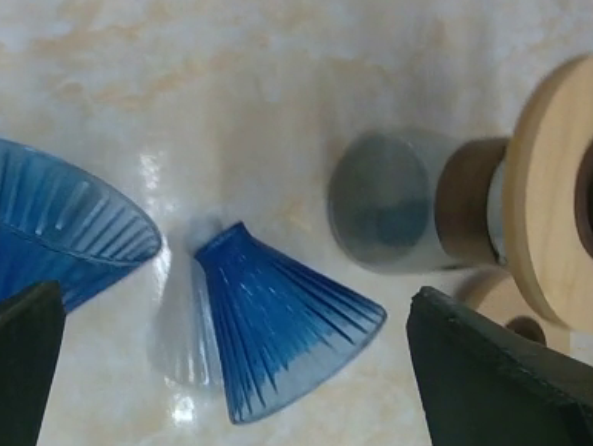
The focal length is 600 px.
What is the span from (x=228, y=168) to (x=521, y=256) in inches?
6.02

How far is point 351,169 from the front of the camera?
369 millimetres

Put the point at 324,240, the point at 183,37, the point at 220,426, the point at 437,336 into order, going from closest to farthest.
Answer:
the point at 437,336 → the point at 183,37 → the point at 220,426 → the point at 324,240

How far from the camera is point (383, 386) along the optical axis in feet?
1.303

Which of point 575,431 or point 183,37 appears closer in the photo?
point 575,431

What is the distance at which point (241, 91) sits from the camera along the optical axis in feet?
1.059

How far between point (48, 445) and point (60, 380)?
32mm

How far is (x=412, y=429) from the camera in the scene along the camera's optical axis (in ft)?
1.362

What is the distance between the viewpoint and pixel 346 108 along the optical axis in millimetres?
365

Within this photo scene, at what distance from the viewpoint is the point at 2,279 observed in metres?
0.202

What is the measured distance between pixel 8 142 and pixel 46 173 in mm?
21

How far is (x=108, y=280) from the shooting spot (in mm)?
219

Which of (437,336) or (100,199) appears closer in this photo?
(437,336)

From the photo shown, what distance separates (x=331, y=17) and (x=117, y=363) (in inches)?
8.96

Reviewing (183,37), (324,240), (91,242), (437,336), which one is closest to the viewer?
(437,336)

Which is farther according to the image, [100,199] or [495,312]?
[495,312]

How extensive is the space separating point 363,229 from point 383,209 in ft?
0.067

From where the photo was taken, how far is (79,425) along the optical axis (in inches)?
11.13

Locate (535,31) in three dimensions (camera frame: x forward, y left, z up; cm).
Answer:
(46.2, -17.4, 14.1)

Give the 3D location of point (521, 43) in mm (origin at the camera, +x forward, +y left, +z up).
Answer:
(453, -161, 129)

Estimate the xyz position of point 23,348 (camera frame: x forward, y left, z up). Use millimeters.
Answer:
(118, 56, -26)

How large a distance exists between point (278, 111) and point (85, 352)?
0.165 metres

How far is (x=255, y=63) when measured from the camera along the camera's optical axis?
32.7 centimetres
